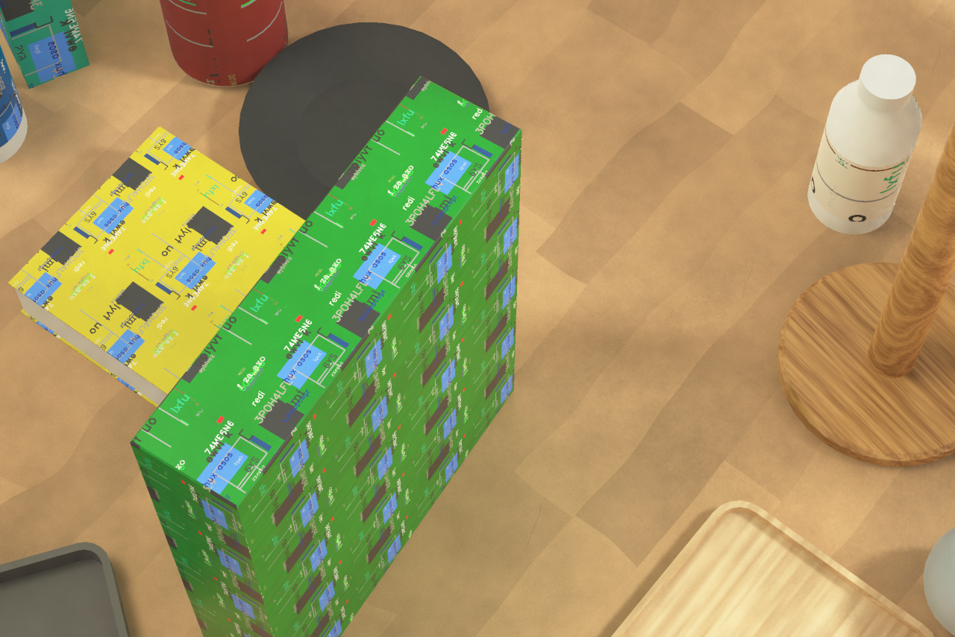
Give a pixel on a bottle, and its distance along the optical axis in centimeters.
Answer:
[866,148], 110.7 centimeters

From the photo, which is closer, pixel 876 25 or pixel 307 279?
pixel 307 279

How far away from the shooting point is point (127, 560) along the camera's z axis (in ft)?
3.573

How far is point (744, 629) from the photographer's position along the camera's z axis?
1066 millimetres

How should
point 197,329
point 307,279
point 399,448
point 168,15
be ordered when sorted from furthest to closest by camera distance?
point 168,15, point 197,329, point 399,448, point 307,279

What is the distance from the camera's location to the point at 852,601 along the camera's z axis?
107.4cm

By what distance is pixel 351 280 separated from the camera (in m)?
0.861

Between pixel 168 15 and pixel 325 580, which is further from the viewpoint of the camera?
pixel 168 15

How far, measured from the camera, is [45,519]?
1100mm

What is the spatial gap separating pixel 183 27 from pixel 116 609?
1.161ft

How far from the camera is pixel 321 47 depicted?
1234 mm

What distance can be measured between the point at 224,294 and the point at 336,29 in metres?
0.207

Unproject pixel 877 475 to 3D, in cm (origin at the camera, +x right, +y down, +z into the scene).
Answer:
(22.4, 8.8, 111.2)

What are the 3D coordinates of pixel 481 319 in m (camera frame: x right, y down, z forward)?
(0.002, 0.001, 1.000)

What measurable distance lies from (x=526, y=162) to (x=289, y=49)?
0.537ft

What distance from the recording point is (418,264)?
86.5cm

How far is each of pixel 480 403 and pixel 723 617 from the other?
17.5 centimetres

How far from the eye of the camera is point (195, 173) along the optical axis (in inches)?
45.86
